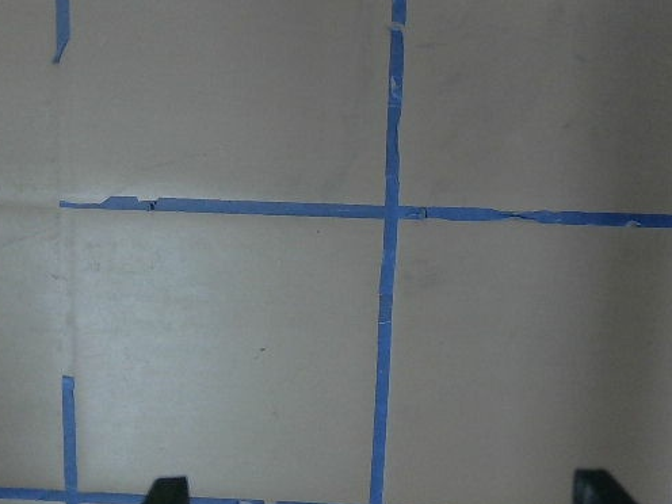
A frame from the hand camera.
Q1. How far back from the lens is the spot at [148, 370]? Answer in a sentence.
A1. Looking through the camera, the spot at [148, 370] is about 48.9 cm away.

Q2. Would you say the spot at [642, 424] sits under 71 cm away from the camera?
A2. Yes

Q3. Report the depth value at the spot at [102, 123]. Answer in a sentence.
A3. Seen from the camera, the spot at [102, 123] lies at a depth of 46.5 cm.

Q4. Distance between the spot at [511, 220] and the spot at [148, 370] please
Answer in a sentence.
A4. distance from the spot at [511, 220] to the spot at [148, 370] is roughly 30.0 cm

Q5. If I'm looking through this camera, how far away is the spot at [511, 220]? Answer in a sentence.
A5. From where the picture was taken, the spot at [511, 220] is about 46.8 cm away.

Q6. distance from camera to the spot at [316, 323]? Answer in a sentence.
A6. The spot at [316, 323] is at a depth of 48.1 cm.

Q7. What depth does the camera see the spot at [306, 134] at? Answer in a sentence.
A7. The image puts the spot at [306, 134] at a depth of 46.3 cm.

